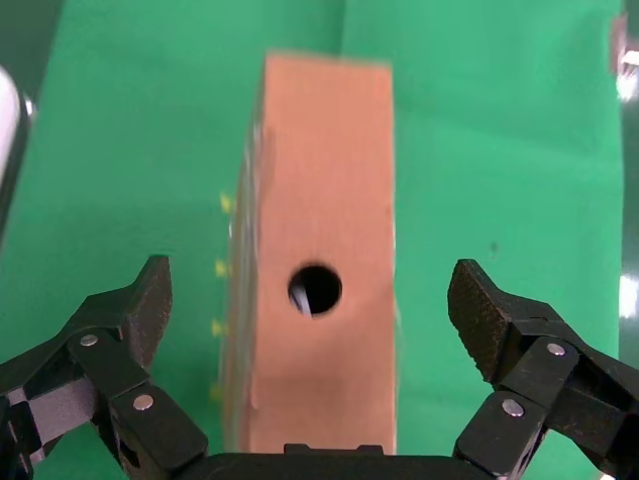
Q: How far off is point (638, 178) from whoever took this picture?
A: ~48.2 centimeters
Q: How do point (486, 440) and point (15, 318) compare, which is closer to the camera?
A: point (486, 440)
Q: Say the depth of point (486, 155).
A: ~45.7 centimeters
